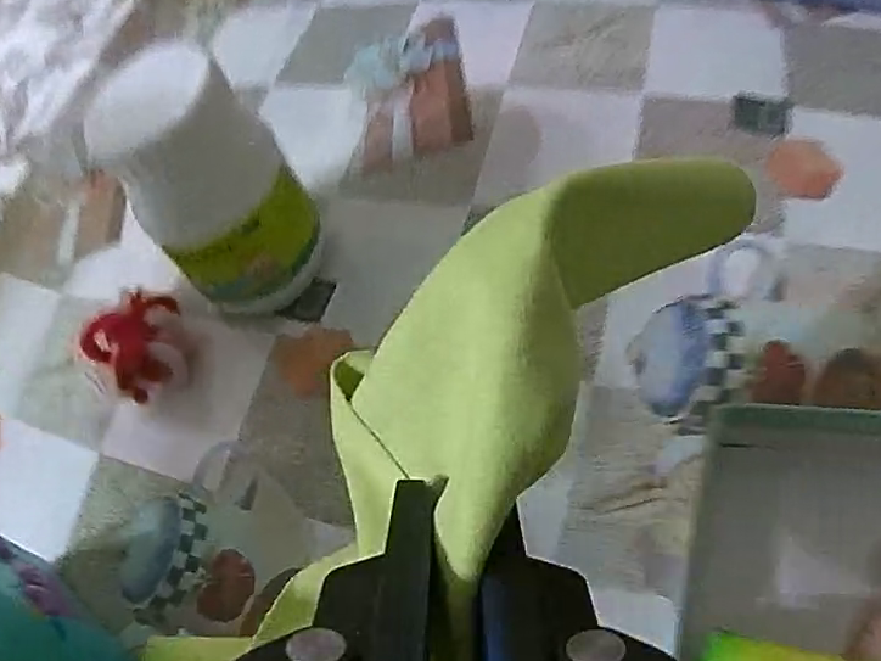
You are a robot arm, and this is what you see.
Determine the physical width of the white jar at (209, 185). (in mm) 56
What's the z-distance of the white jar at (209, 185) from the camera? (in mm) 236
